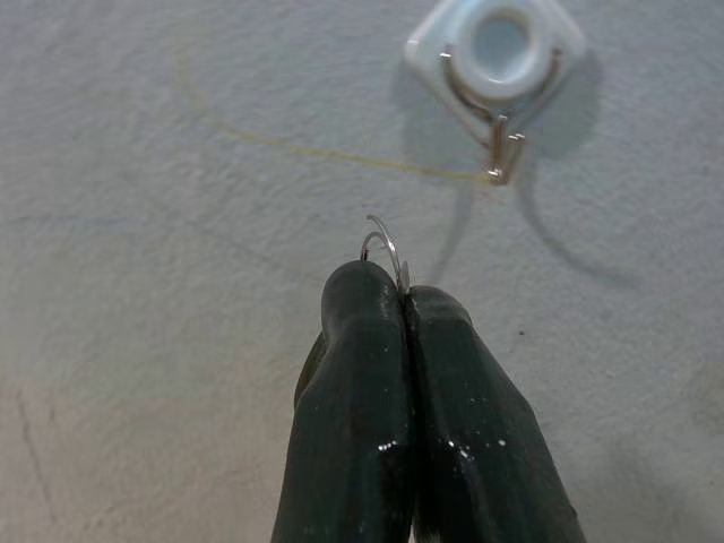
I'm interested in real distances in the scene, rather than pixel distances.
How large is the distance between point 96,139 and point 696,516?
28.3 cm

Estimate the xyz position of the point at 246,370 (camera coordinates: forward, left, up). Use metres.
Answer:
(0.169, 0.044, -0.037)

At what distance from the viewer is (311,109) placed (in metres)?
0.15

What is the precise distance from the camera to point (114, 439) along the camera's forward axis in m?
0.18

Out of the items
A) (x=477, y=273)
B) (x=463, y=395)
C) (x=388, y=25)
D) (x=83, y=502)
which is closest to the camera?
(x=463, y=395)

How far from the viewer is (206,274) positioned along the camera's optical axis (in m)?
0.16

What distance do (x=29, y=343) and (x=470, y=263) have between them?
0.531 ft

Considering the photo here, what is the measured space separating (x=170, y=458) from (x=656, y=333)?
0.643 feet

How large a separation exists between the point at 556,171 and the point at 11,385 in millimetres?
212

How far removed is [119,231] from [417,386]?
5.09 inches

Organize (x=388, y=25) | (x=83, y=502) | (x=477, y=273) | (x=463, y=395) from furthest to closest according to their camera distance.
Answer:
(x=83, y=502) > (x=477, y=273) > (x=388, y=25) > (x=463, y=395)

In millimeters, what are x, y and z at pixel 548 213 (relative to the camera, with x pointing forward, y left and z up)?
(159, -63, 20)

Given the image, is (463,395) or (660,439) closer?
(463,395)

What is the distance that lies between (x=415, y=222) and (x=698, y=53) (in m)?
0.10

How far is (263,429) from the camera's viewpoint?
0.576 feet

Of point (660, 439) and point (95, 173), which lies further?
point (660, 439)

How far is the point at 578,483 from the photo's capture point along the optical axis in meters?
0.20

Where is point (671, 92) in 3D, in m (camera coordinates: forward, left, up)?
(0.150, -0.100, 0.058)

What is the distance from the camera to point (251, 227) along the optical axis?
15.6cm

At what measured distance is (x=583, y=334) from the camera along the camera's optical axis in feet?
0.57

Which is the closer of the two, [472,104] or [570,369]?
[472,104]

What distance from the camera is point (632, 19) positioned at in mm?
143

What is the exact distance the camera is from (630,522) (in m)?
0.20
